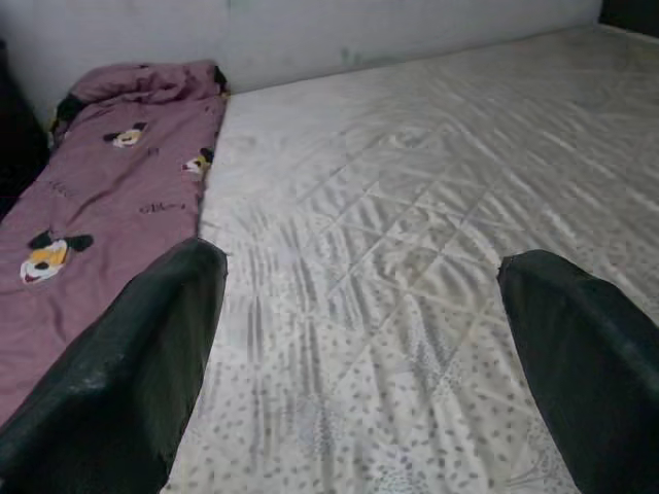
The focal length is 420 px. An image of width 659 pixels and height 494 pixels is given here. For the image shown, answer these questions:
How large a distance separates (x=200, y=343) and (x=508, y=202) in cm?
70.4

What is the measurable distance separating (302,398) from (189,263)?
43.5 cm

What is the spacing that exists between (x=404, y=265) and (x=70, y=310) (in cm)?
50.4

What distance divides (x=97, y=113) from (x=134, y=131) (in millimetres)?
194

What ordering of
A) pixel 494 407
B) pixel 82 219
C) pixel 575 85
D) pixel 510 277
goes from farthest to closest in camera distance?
pixel 575 85, pixel 82 219, pixel 494 407, pixel 510 277

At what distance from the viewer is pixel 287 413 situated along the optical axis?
0.47 metres

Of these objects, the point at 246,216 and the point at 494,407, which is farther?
the point at 246,216

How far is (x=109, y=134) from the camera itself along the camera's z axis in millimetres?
1126

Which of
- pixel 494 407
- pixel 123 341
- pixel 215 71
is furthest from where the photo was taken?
pixel 215 71

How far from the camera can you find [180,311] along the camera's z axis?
0.07 metres

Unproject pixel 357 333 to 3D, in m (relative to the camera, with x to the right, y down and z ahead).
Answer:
(0.036, 0.116, 0.540)

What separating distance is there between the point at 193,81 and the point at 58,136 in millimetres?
433

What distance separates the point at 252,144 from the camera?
102.5 centimetres

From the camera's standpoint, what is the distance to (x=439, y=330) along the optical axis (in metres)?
0.52

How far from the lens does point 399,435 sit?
43.3 centimetres

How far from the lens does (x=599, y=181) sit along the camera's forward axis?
0.72 metres

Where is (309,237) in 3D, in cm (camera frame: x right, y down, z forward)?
(-3.4, -1.1, 70.8)

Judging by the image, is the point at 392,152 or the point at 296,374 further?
the point at 392,152

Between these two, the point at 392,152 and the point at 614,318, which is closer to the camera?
the point at 614,318

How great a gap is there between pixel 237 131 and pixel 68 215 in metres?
0.45

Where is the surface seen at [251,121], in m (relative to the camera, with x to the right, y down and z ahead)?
(-0.210, -0.330, 1.138)

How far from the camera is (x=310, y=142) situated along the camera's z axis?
3.229 feet

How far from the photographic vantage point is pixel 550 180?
2.426ft
